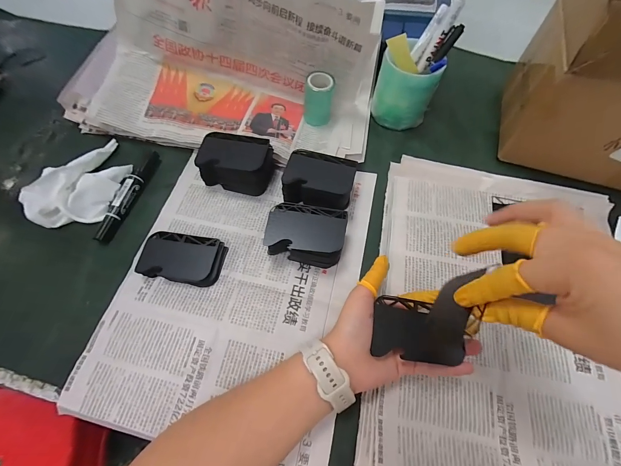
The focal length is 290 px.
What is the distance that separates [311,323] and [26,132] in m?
0.507

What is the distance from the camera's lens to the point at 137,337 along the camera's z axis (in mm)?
312

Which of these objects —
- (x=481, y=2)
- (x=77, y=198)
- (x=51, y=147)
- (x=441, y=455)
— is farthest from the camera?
(x=481, y=2)

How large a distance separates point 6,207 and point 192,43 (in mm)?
338

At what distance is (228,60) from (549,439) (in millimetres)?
590

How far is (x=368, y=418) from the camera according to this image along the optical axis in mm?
280

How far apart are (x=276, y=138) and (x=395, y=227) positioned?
0.205m

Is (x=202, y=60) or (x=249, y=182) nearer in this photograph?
(x=249, y=182)

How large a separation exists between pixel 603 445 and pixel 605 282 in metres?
0.242

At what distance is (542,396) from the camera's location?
289 millimetres

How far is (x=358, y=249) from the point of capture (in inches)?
14.43

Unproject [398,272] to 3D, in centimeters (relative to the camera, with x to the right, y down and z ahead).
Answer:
(10.5, 4.7, 34.7)

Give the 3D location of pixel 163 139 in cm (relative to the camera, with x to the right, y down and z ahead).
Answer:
(-21.2, -13.4, 42.0)

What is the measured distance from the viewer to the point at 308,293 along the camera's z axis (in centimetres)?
34.0

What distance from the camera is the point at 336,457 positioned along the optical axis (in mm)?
271

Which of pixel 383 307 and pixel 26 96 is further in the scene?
pixel 26 96

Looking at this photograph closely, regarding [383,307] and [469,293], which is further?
[383,307]

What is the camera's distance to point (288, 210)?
0.337m

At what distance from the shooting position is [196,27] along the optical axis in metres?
0.400

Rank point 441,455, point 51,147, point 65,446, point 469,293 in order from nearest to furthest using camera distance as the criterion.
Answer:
point 469,293 < point 441,455 < point 51,147 < point 65,446

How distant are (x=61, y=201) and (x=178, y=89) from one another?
0.222m

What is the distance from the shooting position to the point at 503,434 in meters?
0.275

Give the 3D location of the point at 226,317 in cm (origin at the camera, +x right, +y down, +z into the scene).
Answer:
(-9.3, 9.3, 32.4)
